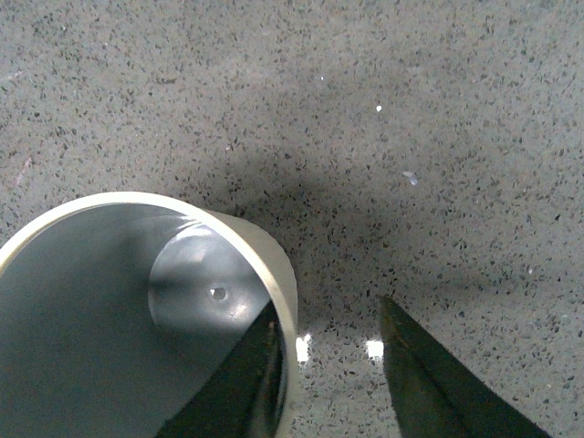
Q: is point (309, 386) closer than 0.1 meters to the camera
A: nope
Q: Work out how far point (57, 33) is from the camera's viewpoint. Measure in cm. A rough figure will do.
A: approx. 20 centimeters
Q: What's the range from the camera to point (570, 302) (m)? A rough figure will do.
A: approx. 0.17 meters
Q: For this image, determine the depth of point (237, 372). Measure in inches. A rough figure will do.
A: approx. 3 inches
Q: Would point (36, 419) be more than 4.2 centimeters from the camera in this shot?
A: yep
